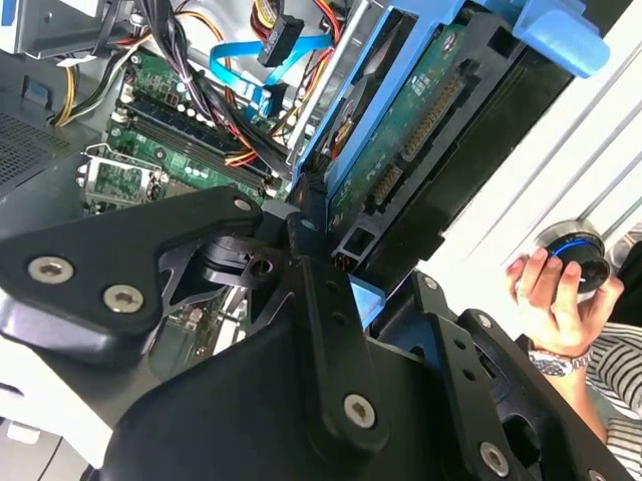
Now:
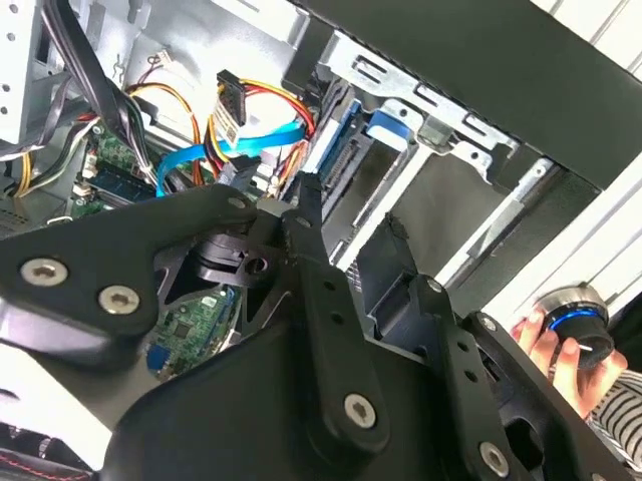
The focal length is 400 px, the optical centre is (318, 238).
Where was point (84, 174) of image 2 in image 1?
[123, 100]
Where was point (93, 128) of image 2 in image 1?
[132, 57]
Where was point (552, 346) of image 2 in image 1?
[555, 270]
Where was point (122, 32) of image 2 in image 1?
out of view
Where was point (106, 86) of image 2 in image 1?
out of view
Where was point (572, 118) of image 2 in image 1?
out of view
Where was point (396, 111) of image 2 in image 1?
out of view
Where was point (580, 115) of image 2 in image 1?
out of view
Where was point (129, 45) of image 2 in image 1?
out of view
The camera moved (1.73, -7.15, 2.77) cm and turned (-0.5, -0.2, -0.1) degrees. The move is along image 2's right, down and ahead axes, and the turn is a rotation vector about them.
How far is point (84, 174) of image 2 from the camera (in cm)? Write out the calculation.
Match in image 1: (123, 100)
Lens distortion: small
Without the rotation = (123, 100) rotated by (0.5, 0.2, 0.1) degrees = (124, 96)
Shift in y = 96 - 174 = -78 px
Pixels from centre = 96 - 238 = -142 px
Depth = (focal length * move down - pixels from centre * move ahead) / shift = (400 * (-7.15) - (-142) * 2.77) / (-78) = (-2860 - (-393.34)) / (-78) = -2466.66 / (-78) = 31.6 cm
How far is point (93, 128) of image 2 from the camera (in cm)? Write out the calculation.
Match in image 1: (132, 57)
Lens distortion: small
Without the rotation = (132, 57) rotated by (0.5, 0.2, 0.1) degrees = (133, 53)
Shift in y = 53 - 128 = -75 px
Pixels from centre = 53 - 238 = -185 px
Depth = (focal length * move down - pixels from centre * move ahead) / shift = (400 * (-7.15) - (-185) * 2.77) / (-75) = (-2860 - (-512.45)) / (-75) = -2347.55 / (-75) = 31.3 cm
